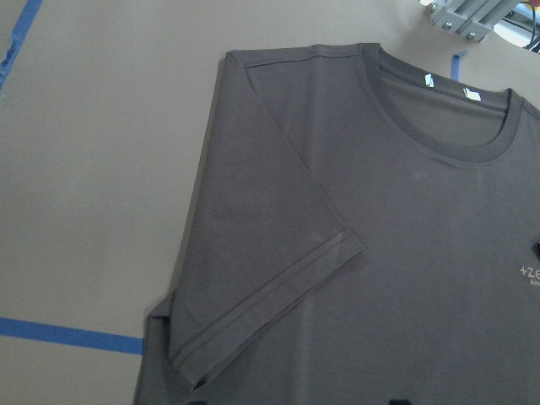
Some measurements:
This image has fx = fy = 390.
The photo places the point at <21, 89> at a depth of 0.28 m.
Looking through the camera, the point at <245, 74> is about 0.35 m away.
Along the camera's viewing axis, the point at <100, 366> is 0.24 m out.
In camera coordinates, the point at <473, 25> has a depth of 0.43 m.
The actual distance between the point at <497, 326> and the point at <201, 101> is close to 0.32 m.
